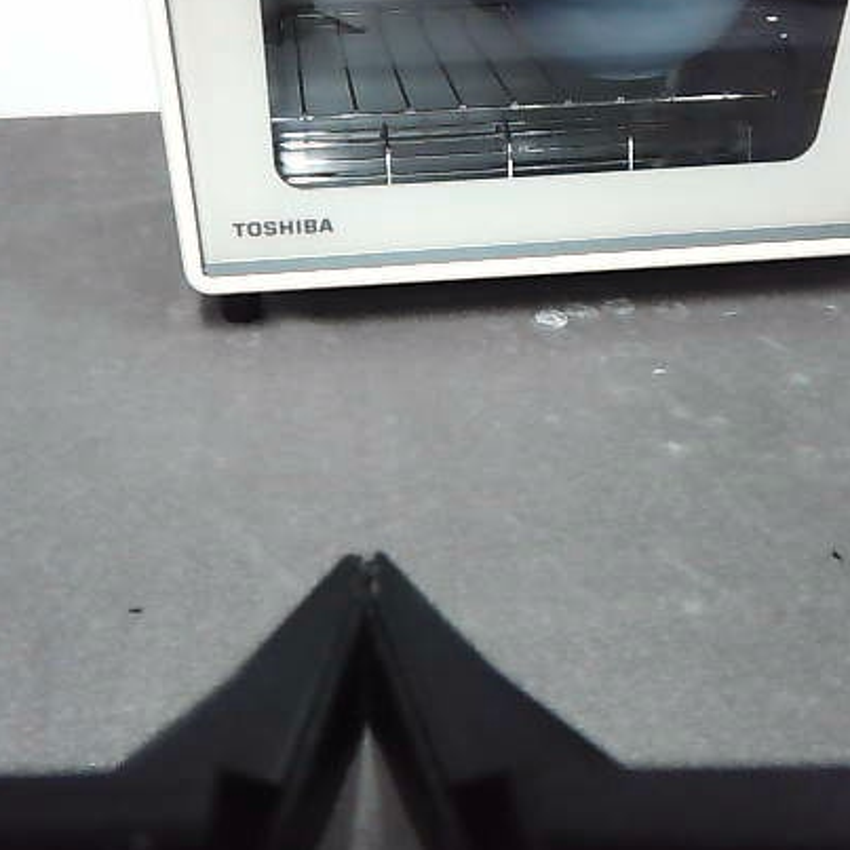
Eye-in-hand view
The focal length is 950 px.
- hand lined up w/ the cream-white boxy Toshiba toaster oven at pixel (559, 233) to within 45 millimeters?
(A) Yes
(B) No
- B
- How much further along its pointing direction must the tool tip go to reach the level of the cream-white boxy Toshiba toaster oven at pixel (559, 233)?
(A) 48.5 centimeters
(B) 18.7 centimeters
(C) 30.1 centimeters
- C
